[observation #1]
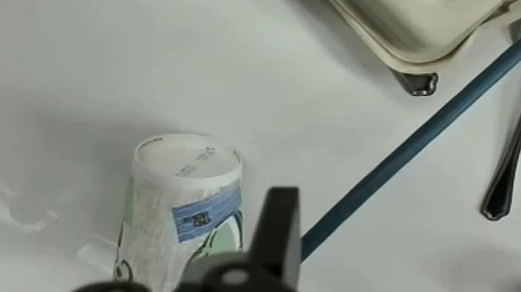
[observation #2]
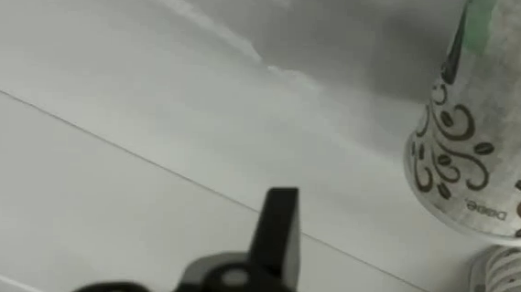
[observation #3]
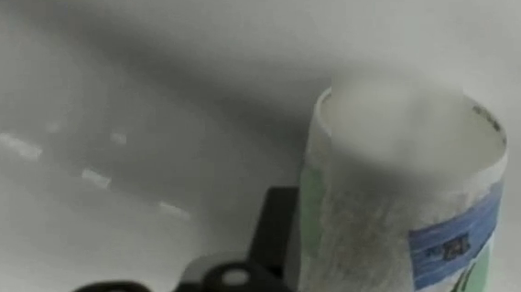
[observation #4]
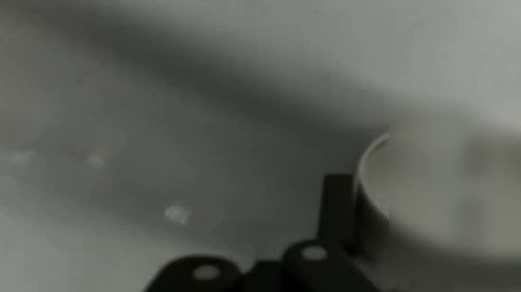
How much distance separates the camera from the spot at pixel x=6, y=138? Approximately 0.190 m.
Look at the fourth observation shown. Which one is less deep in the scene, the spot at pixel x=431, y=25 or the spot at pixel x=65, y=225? The spot at pixel x=431, y=25, I think.
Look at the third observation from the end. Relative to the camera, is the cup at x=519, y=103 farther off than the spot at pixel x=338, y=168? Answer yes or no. no
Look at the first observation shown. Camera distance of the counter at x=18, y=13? Maybe 0.386 m.
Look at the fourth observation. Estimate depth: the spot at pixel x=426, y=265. Estimated at 0.142 m.
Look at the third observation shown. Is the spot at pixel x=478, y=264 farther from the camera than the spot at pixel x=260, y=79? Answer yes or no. no
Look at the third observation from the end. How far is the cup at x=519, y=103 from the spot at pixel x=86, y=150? roughly 0.269 m
